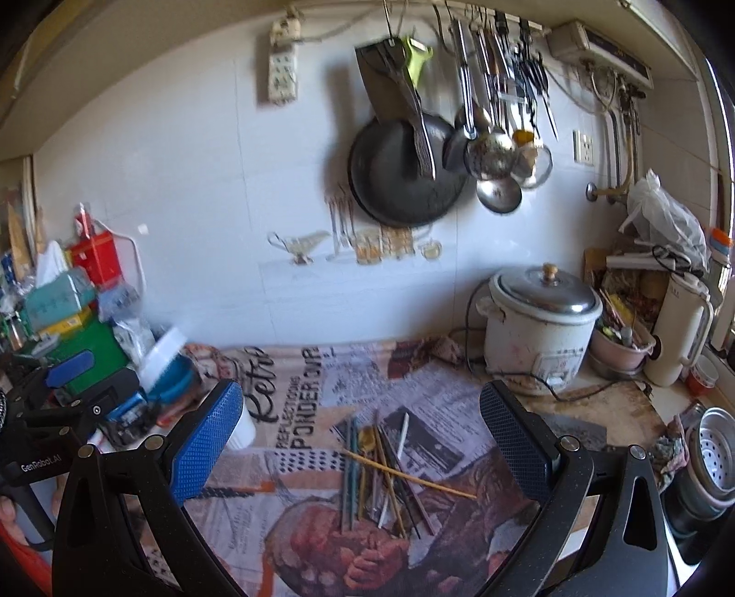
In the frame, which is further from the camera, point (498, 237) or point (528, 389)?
point (498, 237)

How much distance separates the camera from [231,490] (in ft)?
1.19

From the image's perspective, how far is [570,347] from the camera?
16.39 inches

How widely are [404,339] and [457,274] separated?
19.8cm

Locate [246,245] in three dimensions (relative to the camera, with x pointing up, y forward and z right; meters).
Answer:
(0.126, 0.581, -0.246)

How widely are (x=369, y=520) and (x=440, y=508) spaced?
0.11 meters

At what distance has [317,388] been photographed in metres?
0.61

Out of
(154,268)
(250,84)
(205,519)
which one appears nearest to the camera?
(205,519)

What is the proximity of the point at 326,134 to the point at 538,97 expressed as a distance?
45.9 centimetres

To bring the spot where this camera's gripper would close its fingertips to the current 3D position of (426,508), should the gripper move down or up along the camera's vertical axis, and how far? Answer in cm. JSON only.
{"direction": "down", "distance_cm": 26.5}

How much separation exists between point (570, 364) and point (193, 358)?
2.718 ft

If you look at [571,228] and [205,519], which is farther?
[571,228]

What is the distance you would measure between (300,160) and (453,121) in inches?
12.84

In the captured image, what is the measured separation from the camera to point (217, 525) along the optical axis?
11.74 inches

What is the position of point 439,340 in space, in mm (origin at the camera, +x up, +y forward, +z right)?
(-90, 664, 193)

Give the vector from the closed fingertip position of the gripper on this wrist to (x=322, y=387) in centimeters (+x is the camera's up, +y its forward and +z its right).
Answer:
(-15.1, 47.9, -8.2)

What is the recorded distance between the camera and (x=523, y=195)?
552 millimetres

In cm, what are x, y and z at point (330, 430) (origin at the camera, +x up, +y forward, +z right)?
(-23.9, 49.7, -5.5)

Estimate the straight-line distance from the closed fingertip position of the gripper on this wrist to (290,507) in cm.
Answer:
36.7

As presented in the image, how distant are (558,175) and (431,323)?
51.1 cm

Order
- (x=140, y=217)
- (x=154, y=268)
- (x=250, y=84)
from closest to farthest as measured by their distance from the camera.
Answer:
(x=250, y=84) < (x=140, y=217) < (x=154, y=268)

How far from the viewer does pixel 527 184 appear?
18.85 inches

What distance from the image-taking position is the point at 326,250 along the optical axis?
0.59 metres

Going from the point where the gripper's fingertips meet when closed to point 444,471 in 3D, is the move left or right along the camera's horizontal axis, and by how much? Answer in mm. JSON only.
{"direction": "right", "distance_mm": 137}

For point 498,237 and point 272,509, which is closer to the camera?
point 272,509

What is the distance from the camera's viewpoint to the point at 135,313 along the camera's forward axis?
1.727ft

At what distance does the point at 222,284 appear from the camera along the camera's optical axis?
2.017ft
